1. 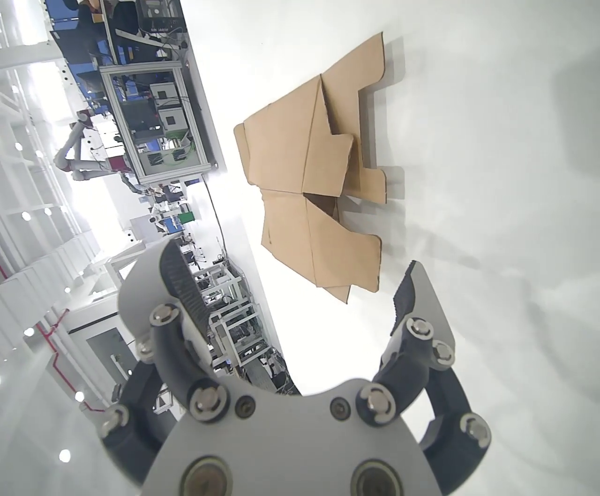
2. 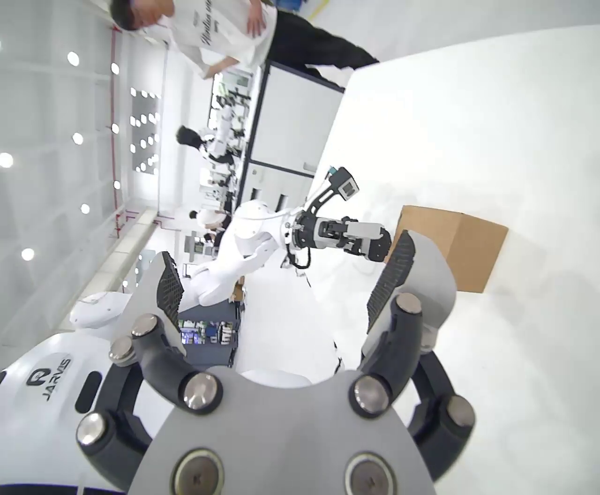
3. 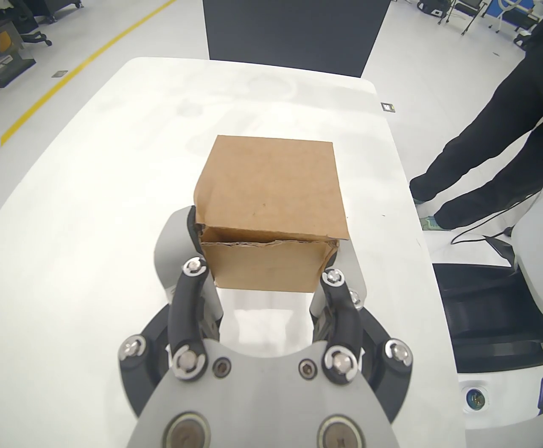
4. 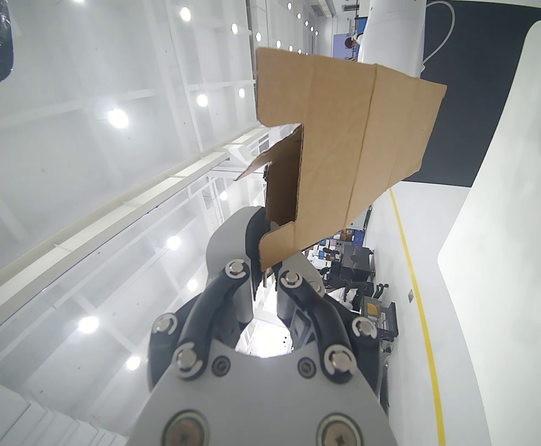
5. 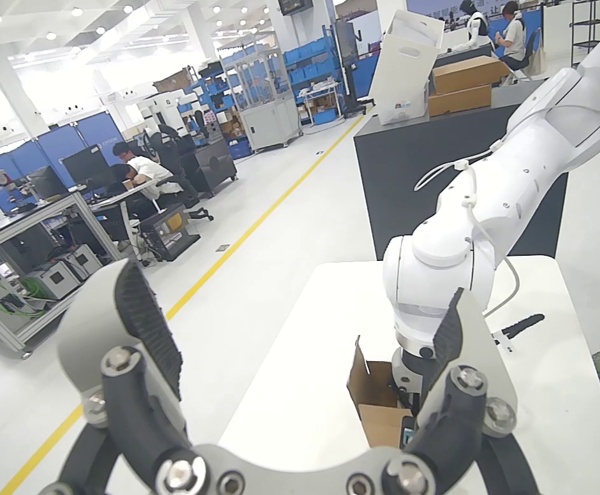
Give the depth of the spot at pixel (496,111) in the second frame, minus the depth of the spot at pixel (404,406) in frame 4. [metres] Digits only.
-1.6

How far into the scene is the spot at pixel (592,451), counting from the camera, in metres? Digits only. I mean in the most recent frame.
0.4

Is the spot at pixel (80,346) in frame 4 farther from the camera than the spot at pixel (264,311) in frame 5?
yes

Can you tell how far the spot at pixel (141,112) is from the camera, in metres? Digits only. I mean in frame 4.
7.0

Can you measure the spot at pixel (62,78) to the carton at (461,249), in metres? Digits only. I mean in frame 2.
5.8

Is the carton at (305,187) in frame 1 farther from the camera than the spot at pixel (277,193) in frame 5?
no

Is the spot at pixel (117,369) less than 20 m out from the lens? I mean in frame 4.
yes

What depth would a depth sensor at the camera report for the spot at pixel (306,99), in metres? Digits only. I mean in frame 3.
0.4

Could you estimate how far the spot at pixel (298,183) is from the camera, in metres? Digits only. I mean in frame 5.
4.0

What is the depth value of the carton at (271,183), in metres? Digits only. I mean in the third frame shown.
0.1

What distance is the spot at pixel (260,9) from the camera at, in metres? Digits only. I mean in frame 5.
7.6

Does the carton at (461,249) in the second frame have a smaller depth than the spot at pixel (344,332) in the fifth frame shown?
yes

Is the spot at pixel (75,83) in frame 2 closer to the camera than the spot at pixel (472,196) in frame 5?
no

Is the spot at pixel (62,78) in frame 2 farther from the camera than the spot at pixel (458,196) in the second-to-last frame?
yes

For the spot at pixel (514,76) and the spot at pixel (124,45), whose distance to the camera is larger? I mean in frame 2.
spot at pixel (124,45)

